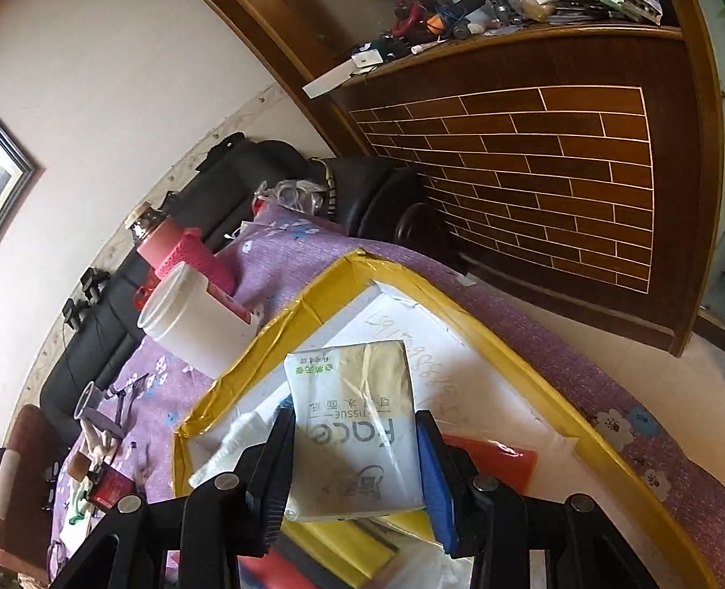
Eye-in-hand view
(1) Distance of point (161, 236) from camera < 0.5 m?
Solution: Yes
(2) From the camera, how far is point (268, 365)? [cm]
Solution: 25.4 cm
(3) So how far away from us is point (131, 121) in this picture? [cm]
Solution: 116.3 cm
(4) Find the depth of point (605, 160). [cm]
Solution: 49.0 cm
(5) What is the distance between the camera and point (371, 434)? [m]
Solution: 0.104 m
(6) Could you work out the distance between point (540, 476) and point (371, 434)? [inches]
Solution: 3.4 in
